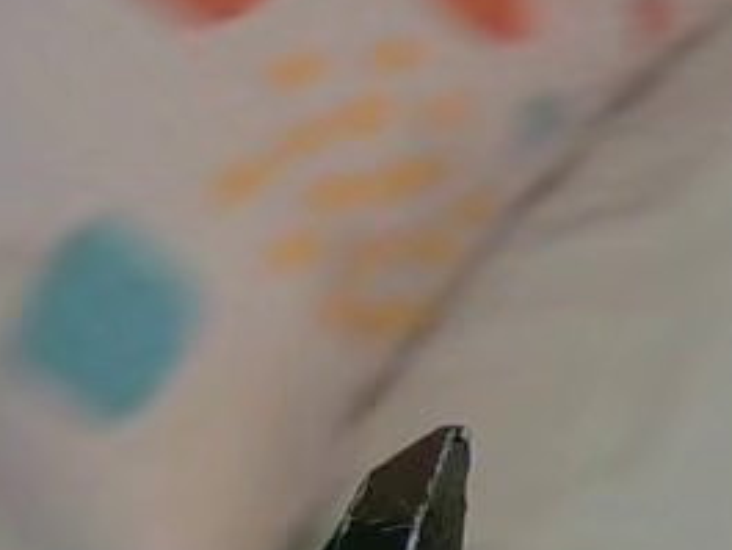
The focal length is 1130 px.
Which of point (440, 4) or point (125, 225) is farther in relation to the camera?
point (440, 4)

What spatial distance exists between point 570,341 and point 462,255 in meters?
0.054

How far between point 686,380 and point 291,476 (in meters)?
0.151

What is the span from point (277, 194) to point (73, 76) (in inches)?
2.73

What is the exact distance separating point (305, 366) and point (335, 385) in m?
0.016

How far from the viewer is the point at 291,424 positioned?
1.130ft

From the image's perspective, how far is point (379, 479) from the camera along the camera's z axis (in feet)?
0.335

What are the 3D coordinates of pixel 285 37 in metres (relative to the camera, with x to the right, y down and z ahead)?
(-0.025, -0.077, 0.377)

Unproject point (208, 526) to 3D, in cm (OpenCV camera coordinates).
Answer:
(-4.2, 7.0, 32.6)

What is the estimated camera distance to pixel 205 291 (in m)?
0.337

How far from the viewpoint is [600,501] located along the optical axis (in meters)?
0.375

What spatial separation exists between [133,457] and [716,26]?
1.234ft

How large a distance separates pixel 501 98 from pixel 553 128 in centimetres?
3.6

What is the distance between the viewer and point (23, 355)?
13.01 inches

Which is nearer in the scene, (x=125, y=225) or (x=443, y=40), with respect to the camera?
(x=125, y=225)

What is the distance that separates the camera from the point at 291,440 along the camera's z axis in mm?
345

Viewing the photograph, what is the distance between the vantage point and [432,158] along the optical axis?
1.270ft

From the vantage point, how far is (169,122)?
0.354 meters

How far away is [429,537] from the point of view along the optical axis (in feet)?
0.310

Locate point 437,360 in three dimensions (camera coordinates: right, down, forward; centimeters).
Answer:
(2.8, 3.2, 42.8)
